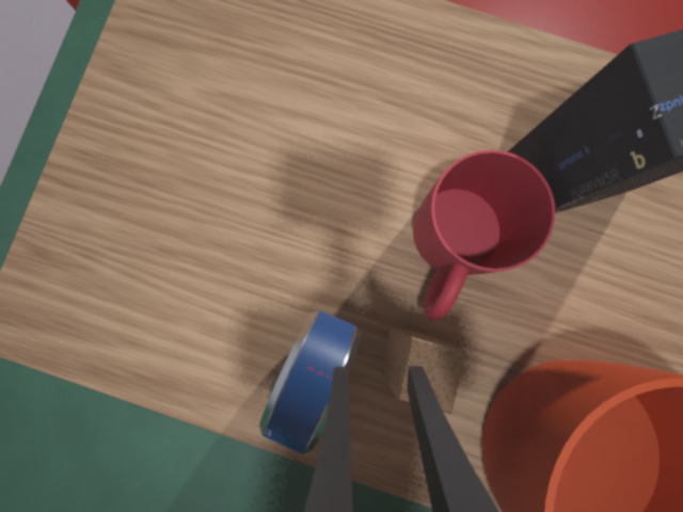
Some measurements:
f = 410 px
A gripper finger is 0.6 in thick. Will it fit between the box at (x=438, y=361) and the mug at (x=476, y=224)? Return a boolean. false
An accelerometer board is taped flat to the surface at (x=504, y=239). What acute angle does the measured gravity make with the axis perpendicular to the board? ~86 deg
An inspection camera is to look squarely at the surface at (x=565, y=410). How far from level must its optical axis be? ~1 deg
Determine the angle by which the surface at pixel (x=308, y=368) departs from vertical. ~73 deg
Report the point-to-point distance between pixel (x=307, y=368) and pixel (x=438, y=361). ~2.8 in
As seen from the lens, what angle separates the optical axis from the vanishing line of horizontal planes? ~84 deg
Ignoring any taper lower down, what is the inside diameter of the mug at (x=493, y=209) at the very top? ~2.7 in
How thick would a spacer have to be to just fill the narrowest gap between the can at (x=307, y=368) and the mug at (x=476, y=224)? ~1.8 in
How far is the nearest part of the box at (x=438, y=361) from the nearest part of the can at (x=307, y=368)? ~0.9 in
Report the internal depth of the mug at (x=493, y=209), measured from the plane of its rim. ~3.0 in
